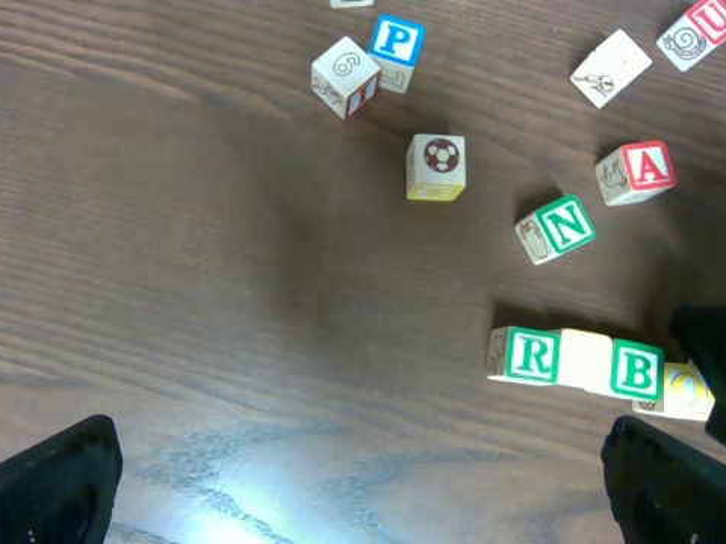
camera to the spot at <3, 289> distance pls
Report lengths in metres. approximately 0.275 m
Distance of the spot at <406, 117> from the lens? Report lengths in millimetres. approximately 320 mm
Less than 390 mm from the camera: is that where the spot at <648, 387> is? yes
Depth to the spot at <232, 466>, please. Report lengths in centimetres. approximately 27.0 cm
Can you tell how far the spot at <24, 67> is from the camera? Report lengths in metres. approximately 0.302 m
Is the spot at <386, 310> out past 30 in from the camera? no
